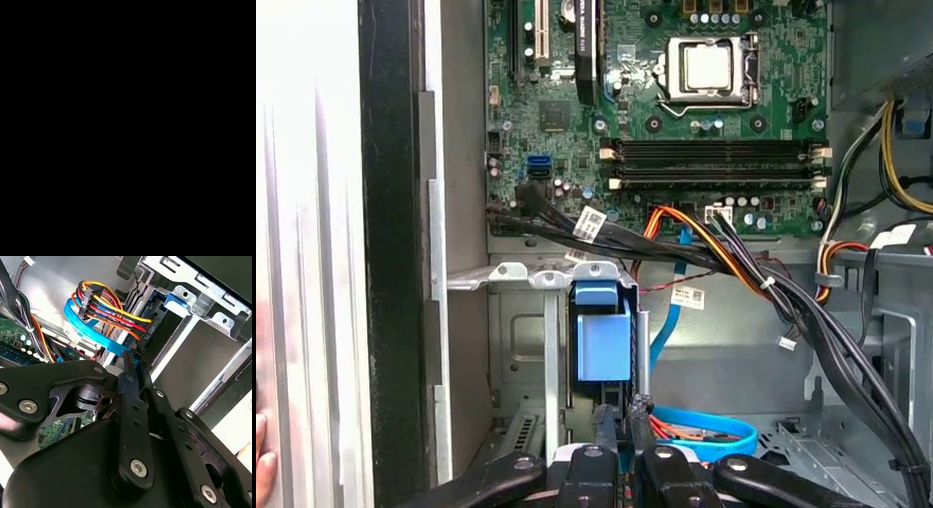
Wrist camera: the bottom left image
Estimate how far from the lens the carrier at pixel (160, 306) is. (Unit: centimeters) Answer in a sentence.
In this image, the depth of the carrier at pixel (160, 306) is roughly 14.9 cm.
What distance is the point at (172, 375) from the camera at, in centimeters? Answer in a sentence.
The point at (172, 375) appears at a camera distance of 27.7 cm.
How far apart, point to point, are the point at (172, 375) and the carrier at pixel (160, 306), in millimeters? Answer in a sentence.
distance from the point at (172, 375) to the carrier at pixel (160, 306) is roughly 141 mm
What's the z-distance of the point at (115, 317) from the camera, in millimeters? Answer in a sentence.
The distance between the lens and the point at (115, 317) is 146 mm.
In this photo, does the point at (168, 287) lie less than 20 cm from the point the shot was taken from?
yes
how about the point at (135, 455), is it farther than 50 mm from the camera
yes
